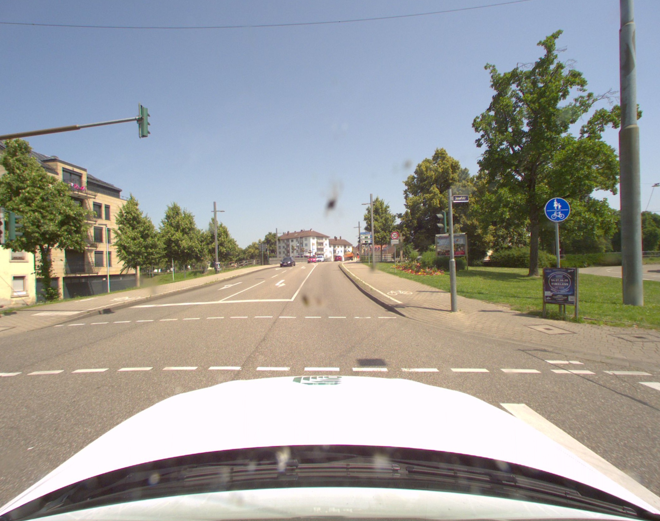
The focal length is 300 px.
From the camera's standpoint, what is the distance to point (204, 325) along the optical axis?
7.69m

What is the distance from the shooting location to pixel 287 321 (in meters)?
7.99

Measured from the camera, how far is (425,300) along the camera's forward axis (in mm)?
10507

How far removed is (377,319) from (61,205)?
18852 mm

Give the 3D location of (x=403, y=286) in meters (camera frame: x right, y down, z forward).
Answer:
(3.59, 1.27, 15.03)

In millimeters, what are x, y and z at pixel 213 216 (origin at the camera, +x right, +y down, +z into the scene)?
(-12299, -4579, 31055)

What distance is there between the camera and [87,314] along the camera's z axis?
9.93 metres

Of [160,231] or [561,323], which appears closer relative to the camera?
[561,323]

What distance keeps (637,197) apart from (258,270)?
107 feet

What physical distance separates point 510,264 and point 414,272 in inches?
965

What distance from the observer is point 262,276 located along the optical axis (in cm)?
2655

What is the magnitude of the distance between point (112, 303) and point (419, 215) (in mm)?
36973

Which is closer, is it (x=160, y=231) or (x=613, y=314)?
(x=613, y=314)

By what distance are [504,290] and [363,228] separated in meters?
34.0

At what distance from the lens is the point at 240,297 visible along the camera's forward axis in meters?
13.6

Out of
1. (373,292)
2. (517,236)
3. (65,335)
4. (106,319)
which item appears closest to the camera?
(65,335)

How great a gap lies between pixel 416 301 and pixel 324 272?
1887 centimetres

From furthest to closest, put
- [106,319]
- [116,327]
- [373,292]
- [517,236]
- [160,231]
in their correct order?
[517,236]
[160,231]
[373,292]
[106,319]
[116,327]

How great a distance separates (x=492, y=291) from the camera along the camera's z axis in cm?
1280

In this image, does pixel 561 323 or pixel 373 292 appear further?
pixel 373 292

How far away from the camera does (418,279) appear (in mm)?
17818

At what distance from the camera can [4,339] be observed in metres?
7.30

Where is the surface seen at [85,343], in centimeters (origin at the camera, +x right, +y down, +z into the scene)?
(-540, 180, 632)
